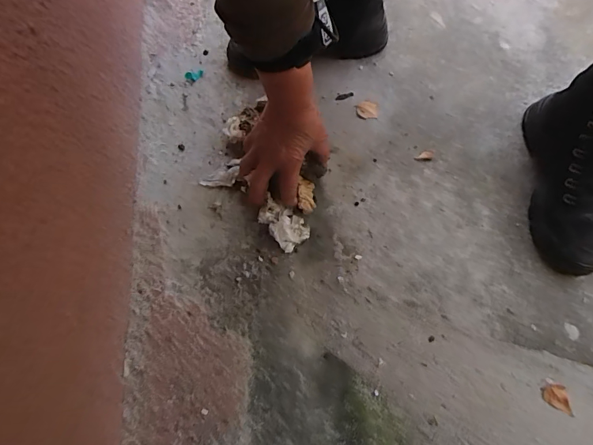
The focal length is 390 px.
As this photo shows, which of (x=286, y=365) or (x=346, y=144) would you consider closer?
(x=286, y=365)

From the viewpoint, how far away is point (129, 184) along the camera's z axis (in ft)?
1.61

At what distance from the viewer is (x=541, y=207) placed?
1.669ft

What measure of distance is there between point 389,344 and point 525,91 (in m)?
0.44

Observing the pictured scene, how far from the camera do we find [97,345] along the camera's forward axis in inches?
14.87

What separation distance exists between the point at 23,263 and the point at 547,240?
0.56 meters

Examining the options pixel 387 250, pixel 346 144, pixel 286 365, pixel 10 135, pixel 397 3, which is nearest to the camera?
pixel 10 135

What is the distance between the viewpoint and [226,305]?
483mm

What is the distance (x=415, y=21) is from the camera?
663 millimetres

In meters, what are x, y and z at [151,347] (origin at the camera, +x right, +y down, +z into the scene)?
(-0.171, 0.147, 0.449)

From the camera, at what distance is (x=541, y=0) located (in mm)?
674

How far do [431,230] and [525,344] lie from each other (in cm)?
17.2

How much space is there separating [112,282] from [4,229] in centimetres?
16.8

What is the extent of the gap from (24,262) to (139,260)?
0.654ft

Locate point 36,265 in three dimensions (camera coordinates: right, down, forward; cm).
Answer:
(-20.4, 3.4, 29.5)

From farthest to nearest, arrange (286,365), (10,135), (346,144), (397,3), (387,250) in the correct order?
(397,3), (346,144), (387,250), (286,365), (10,135)

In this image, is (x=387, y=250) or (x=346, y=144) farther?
(x=346, y=144)

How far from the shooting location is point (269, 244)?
0.52 m

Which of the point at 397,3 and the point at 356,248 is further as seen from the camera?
the point at 397,3

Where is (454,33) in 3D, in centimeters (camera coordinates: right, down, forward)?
(26.1, -31.1, 65.0)

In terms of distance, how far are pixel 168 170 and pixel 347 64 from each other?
32.9cm

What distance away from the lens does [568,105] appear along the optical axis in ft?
1.59

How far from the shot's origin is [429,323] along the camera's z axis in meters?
0.48
